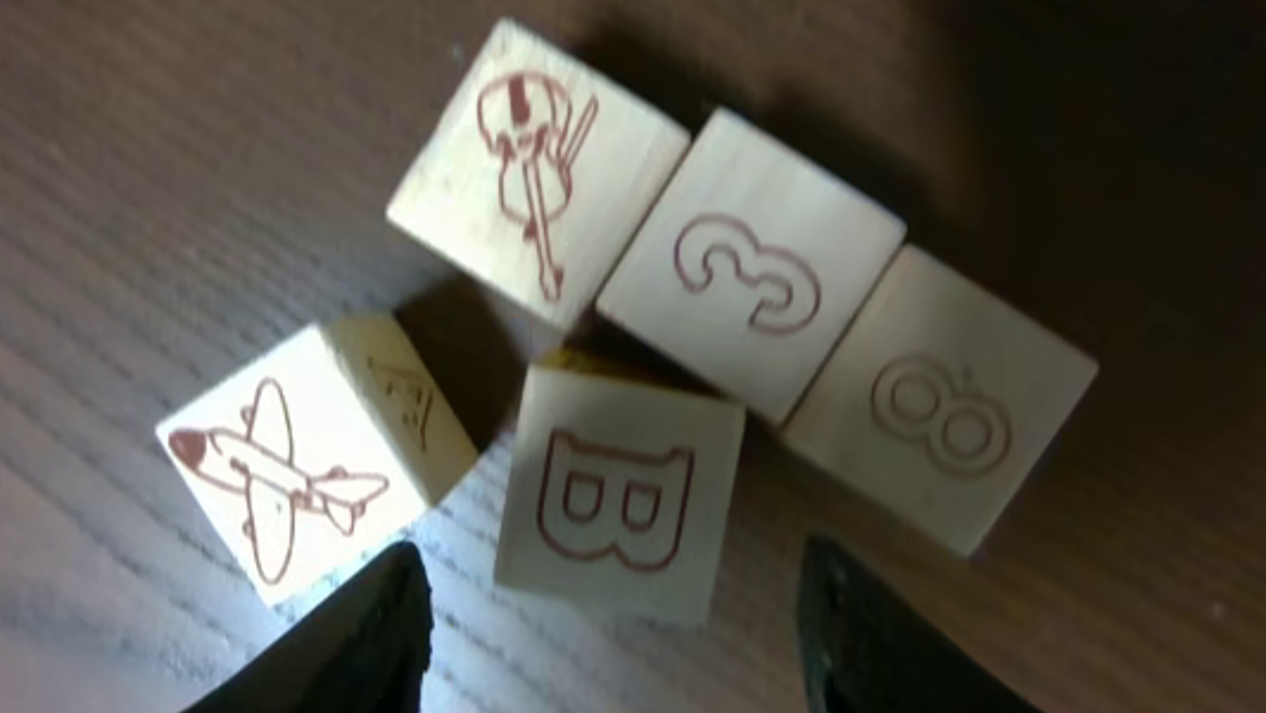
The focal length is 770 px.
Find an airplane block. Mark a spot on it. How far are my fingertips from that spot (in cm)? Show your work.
Where the fingertips would meet: at (597, 608), depth ≈ 9.5 cm
Airplane block: at (317, 450), depth ≈ 10.4 cm
Ahead = object depth - fingertip depth = 10.4 - 9.5 = 0.9 cm
Right of the fingertips ≈ -3.8 cm
Down from the fingertips ≈ -1.8 cm
Distance = sqrt(ahead^2 + right^2 + down^2) = sqrt(0.9^2 + (-3.8)^2 + (-1.8)^2) = 4.3 cm
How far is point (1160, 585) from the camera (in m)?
0.127
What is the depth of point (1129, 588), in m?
0.127
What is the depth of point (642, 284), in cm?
10.0
